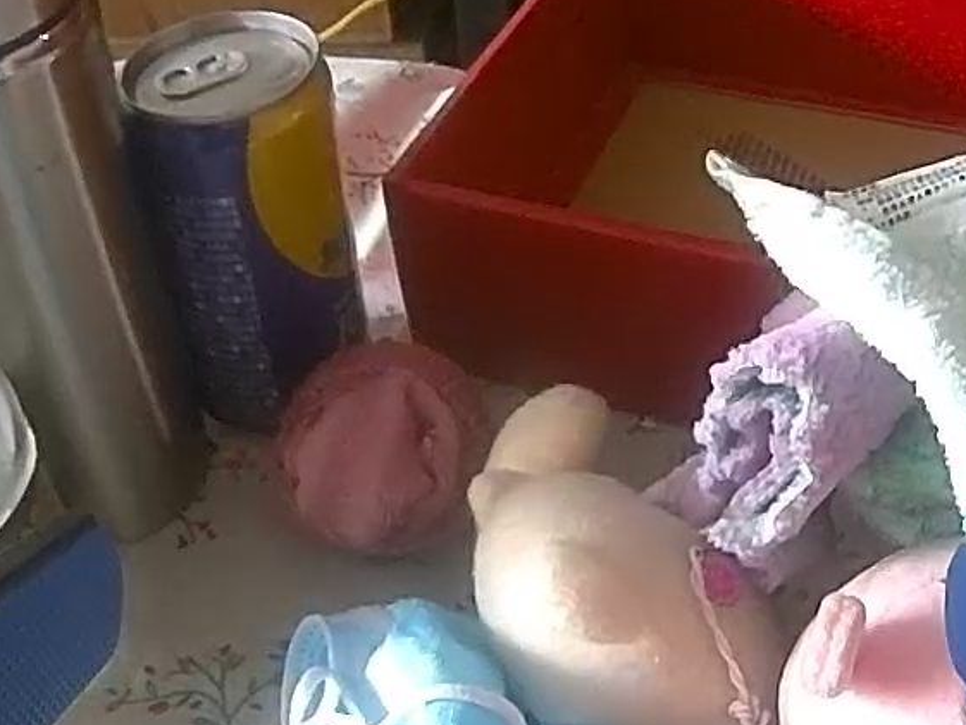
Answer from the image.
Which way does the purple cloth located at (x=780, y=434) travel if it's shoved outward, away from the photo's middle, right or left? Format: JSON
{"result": "right"}
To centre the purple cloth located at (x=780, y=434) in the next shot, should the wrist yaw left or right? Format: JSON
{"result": "right"}
